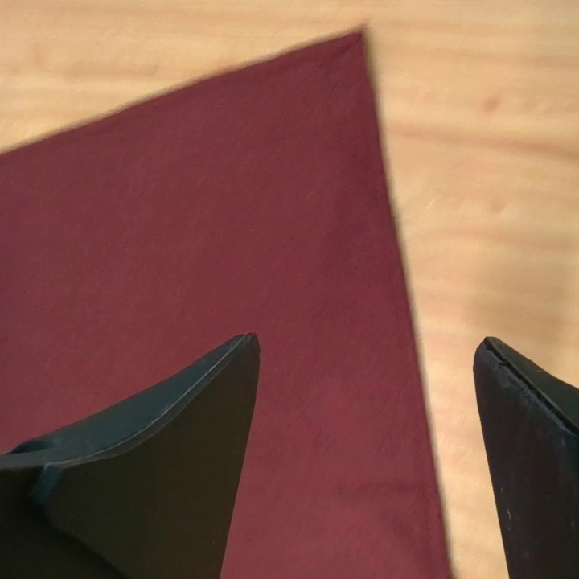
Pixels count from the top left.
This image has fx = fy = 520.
### How far should the hand move laterally to line up with the cloth seen at <176, 227>? Round it.
5 inches to the left.

### How much further along its pointing direction must the tool tip go to reach the level of the cloth seen at <176, 227>? Round it.
6 inches.

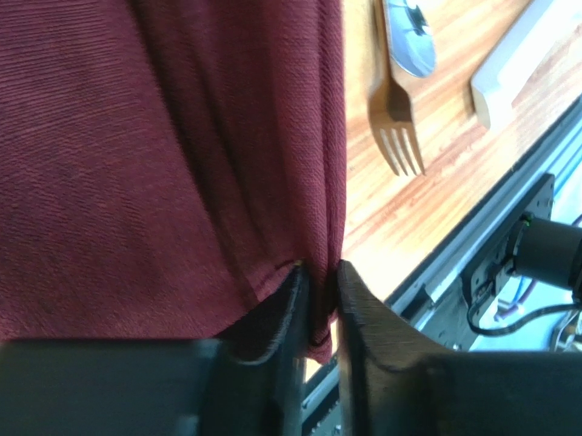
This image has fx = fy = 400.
### How far should the hand move laterally to line up with the cloth seen at <140, 159>? Round it.
2 inches to the left.

### How much further along its pointing direction must the tool tip go to reach the level of the fork seen at <391, 122>? Round it.
4 inches.

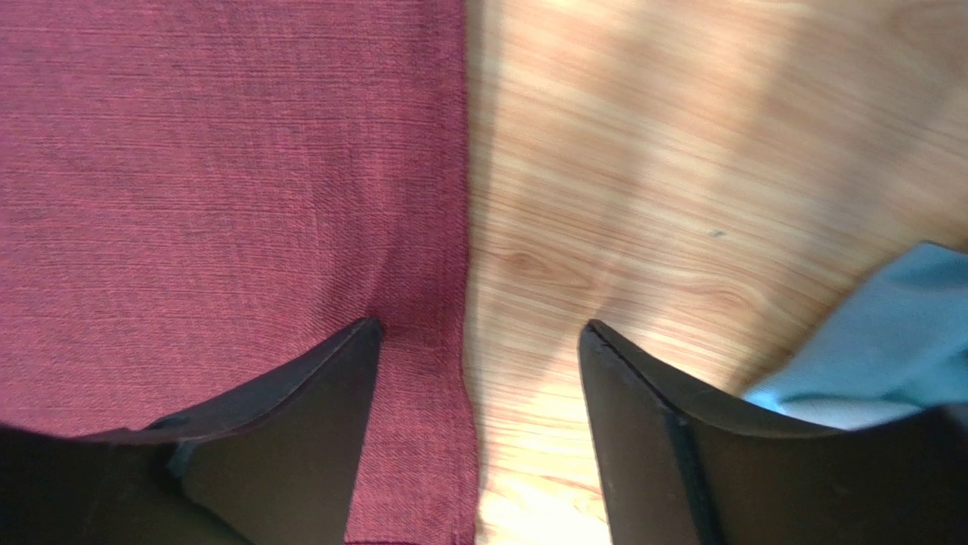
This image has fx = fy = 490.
### How much further along its pointing direction must the tool tip go to reach the level of the cloth seen at <233, 165>? Round it.
1 inch.

